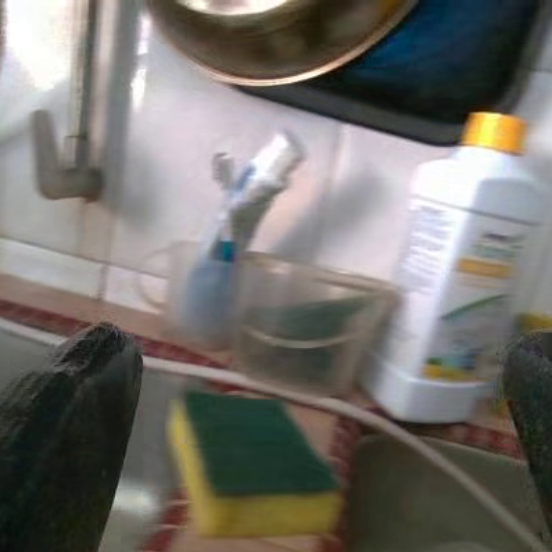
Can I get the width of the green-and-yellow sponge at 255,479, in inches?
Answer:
3.1 in
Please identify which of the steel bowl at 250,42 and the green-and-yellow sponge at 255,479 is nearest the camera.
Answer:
the green-and-yellow sponge
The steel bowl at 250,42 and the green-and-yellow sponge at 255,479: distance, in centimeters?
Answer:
30.7 cm
